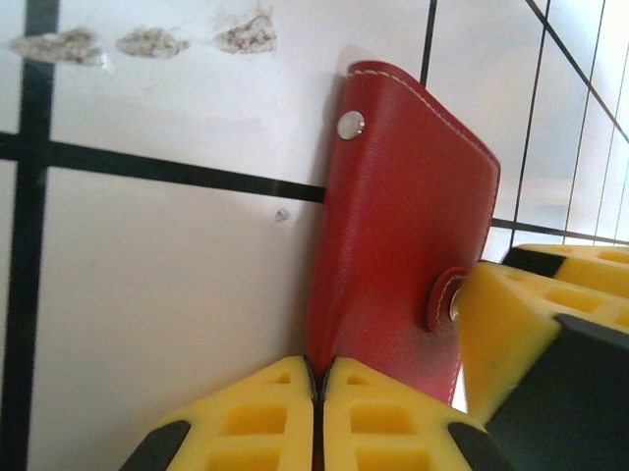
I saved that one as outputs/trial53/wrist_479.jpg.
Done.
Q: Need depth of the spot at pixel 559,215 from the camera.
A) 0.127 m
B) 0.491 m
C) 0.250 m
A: C) 0.250 m
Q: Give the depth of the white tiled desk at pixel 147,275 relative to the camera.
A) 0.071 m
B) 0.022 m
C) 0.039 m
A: A) 0.071 m
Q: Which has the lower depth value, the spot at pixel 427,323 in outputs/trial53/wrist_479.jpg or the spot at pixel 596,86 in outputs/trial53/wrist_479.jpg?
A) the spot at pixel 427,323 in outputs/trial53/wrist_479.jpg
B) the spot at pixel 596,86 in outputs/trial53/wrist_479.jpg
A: A) the spot at pixel 427,323 in outputs/trial53/wrist_479.jpg
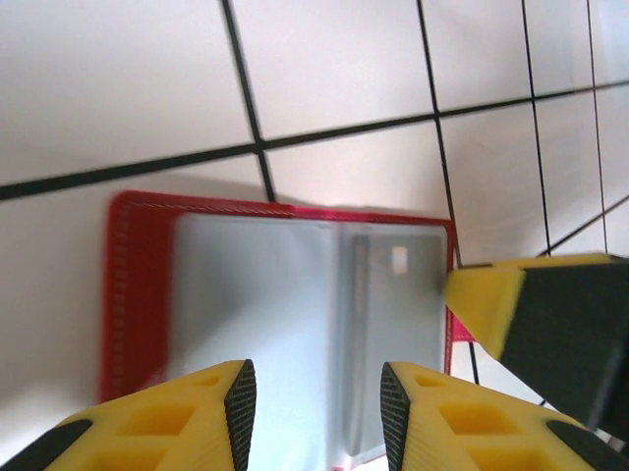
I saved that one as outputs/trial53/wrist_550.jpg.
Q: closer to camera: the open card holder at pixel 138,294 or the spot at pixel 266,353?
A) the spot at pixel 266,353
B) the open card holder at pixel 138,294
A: B) the open card holder at pixel 138,294
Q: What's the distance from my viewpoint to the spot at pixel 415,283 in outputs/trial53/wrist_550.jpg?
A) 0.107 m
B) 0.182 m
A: B) 0.182 m
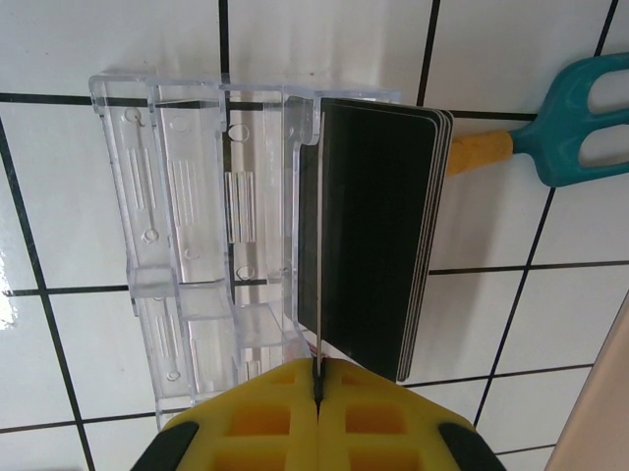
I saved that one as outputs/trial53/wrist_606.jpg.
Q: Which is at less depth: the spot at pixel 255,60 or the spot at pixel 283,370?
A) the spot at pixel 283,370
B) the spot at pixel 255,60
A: A) the spot at pixel 283,370
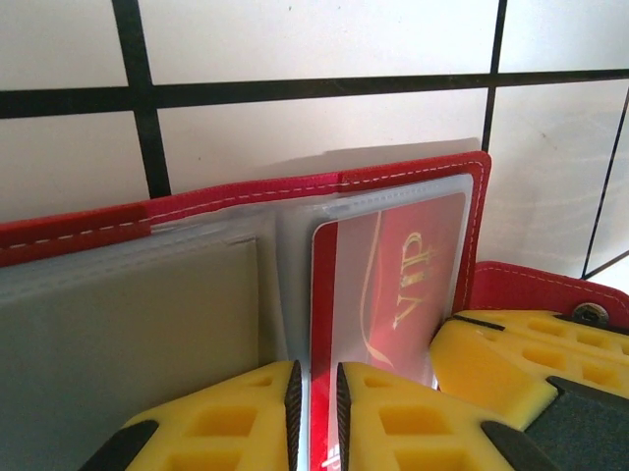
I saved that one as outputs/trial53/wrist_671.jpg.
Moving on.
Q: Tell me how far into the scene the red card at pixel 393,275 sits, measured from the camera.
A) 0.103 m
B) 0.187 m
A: A) 0.103 m
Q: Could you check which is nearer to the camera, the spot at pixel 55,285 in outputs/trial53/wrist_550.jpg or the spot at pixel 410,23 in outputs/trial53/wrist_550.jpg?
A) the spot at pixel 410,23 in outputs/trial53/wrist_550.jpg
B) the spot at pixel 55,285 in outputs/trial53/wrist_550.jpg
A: B) the spot at pixel 55,285 in outputs/trial53/wrist_550.jpg
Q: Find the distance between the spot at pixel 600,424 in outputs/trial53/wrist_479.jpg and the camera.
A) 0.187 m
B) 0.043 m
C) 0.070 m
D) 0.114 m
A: C) 0.070 m
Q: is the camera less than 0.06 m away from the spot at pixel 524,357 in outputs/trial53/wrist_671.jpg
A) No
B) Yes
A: A) No
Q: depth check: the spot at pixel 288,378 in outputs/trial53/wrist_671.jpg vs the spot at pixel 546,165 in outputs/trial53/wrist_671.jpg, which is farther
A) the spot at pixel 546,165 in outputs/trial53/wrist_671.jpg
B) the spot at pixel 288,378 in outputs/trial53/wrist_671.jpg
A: A) the spot at pixel 546,165 in outputs/trial53/wrist_671.jpg
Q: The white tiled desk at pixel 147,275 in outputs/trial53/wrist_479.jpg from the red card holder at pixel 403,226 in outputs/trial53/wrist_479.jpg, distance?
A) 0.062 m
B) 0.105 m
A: A) 0.062 m
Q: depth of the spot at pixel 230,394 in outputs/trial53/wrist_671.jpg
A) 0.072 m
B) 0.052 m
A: A) 0.072 m
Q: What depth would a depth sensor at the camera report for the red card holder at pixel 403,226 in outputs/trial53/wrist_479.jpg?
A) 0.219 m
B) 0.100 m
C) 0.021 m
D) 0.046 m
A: B) 0.100 m
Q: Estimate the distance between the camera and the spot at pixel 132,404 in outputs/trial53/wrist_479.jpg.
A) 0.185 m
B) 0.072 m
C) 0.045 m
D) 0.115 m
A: B) 0.072 m
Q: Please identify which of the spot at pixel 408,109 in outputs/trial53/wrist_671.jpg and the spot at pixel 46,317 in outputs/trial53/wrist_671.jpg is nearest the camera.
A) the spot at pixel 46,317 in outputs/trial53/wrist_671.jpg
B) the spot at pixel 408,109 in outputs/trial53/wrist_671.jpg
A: A) the spot at pixel 46,317 in outputs/trial53/wrist_671.jpg
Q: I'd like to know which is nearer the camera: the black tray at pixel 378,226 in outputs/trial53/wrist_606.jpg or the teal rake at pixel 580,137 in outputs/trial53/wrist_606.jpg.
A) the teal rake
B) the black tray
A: B) the black tray
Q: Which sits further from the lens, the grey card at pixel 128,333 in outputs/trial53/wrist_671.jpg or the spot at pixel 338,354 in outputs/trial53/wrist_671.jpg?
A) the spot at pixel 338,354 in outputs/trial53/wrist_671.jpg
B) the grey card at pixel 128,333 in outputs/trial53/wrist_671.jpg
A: A) the spot at pixel 338,354 in outputs/trial53/wrist_671.jpg
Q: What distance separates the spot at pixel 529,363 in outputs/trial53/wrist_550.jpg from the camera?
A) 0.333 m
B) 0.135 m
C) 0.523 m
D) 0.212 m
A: B) 0.135 m
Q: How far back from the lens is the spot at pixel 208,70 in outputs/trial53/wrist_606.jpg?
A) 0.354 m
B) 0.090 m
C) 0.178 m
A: C) 0.178 m
